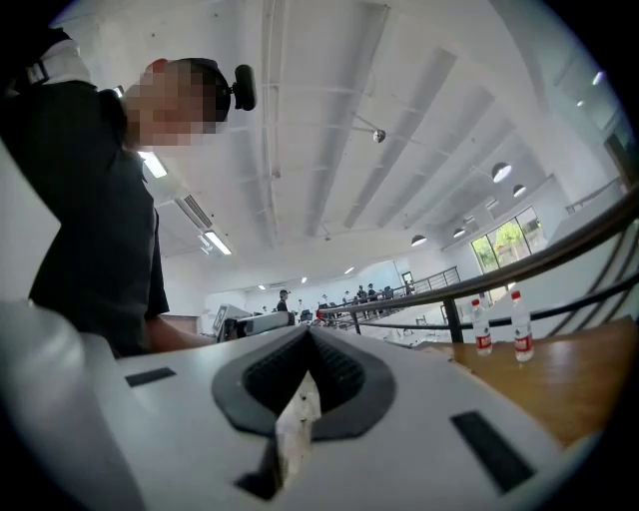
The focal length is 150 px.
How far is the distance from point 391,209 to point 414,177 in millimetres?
1637

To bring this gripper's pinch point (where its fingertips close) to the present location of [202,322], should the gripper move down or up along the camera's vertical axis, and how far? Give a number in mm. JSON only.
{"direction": "down", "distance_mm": 2308}

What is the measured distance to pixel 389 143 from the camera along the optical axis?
9.271 ft

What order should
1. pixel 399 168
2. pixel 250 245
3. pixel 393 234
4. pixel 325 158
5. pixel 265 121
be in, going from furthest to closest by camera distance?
pixel 393 234 > pixel 250 245 > pixel 399 168 > pixel 325 158 > pixel 265 121

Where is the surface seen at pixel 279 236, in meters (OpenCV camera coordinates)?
(-1.227, -0.627, 5.251)

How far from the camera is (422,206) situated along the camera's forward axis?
5279 millimetres

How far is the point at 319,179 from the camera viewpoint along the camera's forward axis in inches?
136.42

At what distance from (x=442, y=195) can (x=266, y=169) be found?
620.1 centimetres

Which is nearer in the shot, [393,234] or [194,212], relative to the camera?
[194,212]

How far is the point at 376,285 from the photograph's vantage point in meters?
6.507

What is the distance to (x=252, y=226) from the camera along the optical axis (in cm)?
421.4

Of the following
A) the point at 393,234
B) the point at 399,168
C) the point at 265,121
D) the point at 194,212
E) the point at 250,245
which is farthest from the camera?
the point at 393,234

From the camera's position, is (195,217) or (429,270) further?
(429,270)

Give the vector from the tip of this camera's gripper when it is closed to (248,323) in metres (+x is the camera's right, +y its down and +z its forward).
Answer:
(-0.108, 0.070, 0.133)

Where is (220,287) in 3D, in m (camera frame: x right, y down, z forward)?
(-3.330, 1.222, 4.822)

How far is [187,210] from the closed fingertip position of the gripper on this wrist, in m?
2.961

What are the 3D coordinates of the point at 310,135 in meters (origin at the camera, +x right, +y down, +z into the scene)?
(-0.066, -2.171, 2.348)

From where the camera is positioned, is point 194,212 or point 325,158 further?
point 325,158

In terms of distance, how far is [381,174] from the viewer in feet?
11.992

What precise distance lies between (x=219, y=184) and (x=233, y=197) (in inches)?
18.29

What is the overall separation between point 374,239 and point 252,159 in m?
5.314

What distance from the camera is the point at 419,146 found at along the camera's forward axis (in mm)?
2854

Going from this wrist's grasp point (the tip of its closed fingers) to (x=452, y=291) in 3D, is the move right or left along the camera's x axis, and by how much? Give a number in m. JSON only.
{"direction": "right", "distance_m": 0.798}

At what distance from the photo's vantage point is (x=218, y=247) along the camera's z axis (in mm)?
3477

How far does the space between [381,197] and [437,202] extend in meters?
2.547

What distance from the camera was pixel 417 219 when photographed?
5645mm

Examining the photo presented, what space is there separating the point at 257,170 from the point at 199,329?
527.8cm
